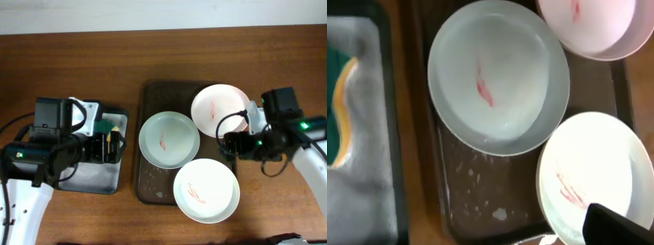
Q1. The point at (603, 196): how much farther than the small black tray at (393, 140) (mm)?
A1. roughly 116 mm

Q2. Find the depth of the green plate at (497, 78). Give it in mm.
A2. roughly 347 mm

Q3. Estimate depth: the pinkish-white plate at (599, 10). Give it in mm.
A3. roughly 427 mm

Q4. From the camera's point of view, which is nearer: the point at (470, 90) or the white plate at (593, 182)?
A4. the point at (470, 90)

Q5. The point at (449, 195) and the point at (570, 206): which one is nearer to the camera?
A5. the point at (449, 195)

